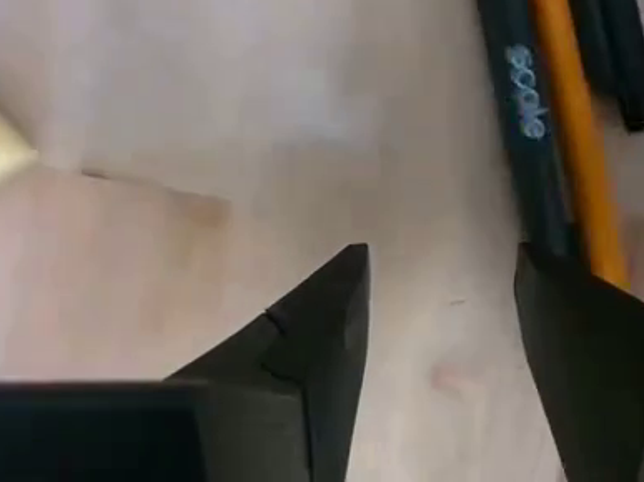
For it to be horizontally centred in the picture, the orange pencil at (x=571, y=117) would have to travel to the left.
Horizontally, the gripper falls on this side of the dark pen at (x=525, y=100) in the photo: left
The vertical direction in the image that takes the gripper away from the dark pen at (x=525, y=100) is down.
